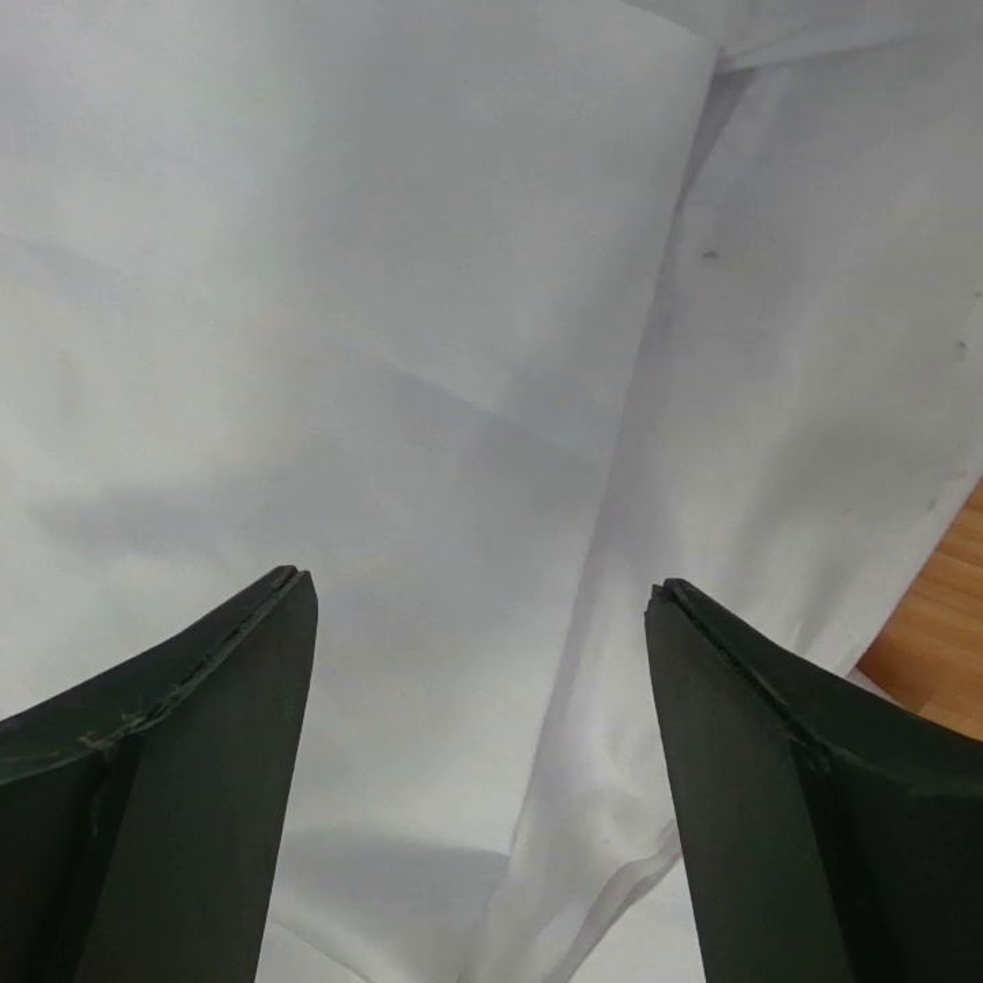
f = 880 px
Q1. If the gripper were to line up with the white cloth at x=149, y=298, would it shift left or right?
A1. left

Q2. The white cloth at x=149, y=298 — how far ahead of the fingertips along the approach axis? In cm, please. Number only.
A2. 8.0

